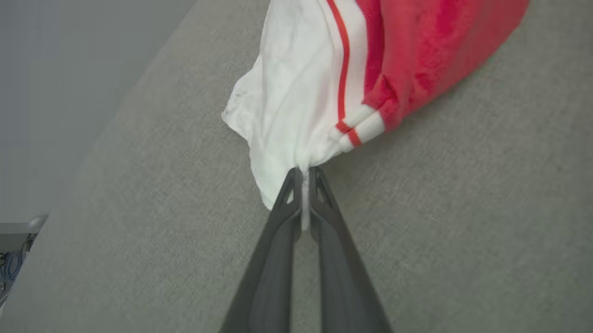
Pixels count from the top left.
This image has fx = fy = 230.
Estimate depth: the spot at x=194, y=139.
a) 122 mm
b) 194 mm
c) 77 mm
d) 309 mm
b
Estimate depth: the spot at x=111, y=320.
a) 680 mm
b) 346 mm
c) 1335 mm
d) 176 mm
d
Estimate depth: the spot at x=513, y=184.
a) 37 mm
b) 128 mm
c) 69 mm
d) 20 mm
b
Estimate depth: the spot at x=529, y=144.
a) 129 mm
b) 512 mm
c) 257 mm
a
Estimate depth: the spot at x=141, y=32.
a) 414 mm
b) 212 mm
a
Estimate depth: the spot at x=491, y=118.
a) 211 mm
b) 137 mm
b
